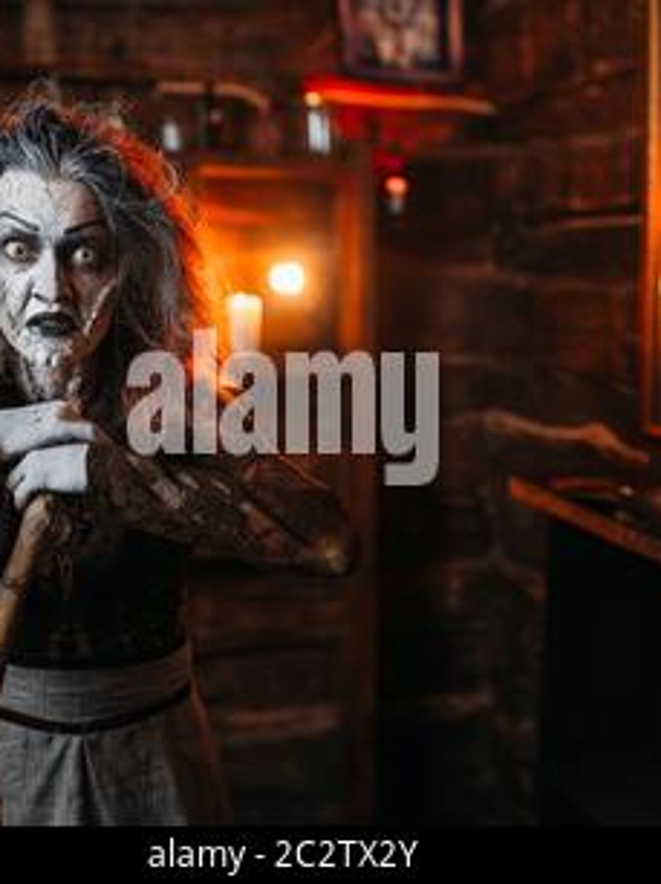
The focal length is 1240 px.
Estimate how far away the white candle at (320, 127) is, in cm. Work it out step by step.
Opposite edges: (317, 93), (320, 154)
Actual span: about 13.1 cm
Apparent span = sqrt((320 - 317)^2 + (154 - 93)^2) = 61 px
Depth = focal length * actual span / apparent span = 1240 * 13.1 / 61 = 266.3 cm
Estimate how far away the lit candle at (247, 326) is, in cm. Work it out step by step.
Opposite edges: (244, 292), (244, 352)
Actual span: about 8.4 cm
Apparent span = 352 - 292 = 60 px
Depth = focal length * actual span / apparent span = 1240 * 8.4 / 60 = 173.6 cm
